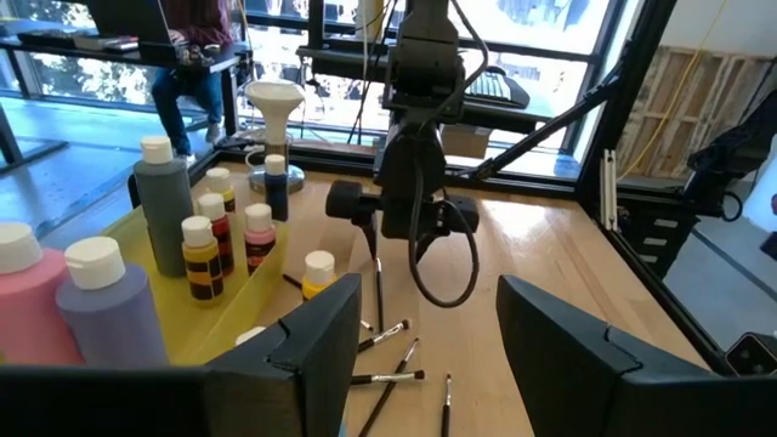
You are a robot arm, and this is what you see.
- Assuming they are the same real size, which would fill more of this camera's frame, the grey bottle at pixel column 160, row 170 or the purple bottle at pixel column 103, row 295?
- The purple bottle
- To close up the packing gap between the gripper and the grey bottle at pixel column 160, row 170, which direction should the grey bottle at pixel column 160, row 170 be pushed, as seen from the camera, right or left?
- Right
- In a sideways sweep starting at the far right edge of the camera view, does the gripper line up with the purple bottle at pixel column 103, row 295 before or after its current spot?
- After
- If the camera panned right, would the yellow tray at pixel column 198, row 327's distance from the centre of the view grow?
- Yes
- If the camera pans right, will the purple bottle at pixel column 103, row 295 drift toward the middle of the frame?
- No
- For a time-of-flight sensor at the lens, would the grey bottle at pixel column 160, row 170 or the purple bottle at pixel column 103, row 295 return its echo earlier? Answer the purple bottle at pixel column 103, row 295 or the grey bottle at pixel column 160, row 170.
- The purple bottle
